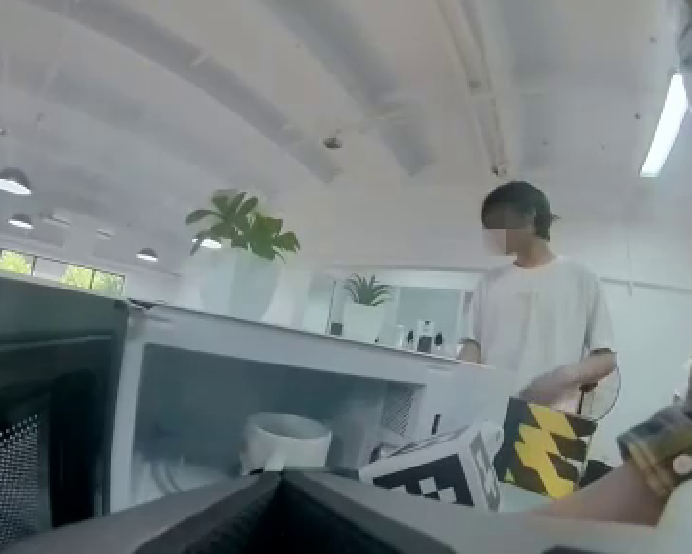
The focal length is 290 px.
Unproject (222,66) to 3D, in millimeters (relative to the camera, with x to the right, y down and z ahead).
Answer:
(-1134, -2214, 2519)

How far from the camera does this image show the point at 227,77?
2.668 meters

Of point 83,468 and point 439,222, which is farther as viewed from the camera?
point 439,222

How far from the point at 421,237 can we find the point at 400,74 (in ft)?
6.568

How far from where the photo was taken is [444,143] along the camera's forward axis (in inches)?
131.28

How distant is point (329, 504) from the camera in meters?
0.071

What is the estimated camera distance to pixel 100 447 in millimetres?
121

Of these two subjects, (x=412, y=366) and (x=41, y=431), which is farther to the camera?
(x=412, y=366)

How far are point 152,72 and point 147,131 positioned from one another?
1.044 metres

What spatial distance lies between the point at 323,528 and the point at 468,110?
3537mm

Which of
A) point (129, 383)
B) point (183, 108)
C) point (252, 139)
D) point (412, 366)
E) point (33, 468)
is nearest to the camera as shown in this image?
point (33, 468)

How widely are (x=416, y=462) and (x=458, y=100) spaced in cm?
339.0

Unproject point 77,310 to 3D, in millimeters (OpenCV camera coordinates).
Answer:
(-117, 11, 94)

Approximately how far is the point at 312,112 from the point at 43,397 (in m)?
3.622

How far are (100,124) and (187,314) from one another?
14.987 feet

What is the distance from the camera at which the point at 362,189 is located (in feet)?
14.317

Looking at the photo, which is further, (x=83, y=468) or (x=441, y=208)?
(x=441, y=208)

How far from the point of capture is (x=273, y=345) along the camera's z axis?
0.223 metres

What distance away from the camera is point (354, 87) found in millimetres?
2787

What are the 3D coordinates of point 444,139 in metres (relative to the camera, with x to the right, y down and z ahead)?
(1.158, -1.568, 3.279)

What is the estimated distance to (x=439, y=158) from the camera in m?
3.581

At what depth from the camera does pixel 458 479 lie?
13.8cm

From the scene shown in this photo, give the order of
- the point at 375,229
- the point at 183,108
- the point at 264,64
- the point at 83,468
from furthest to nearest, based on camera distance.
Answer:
the point at 375,229, the point at 183,108, the point at 264,64, the point at 83,468
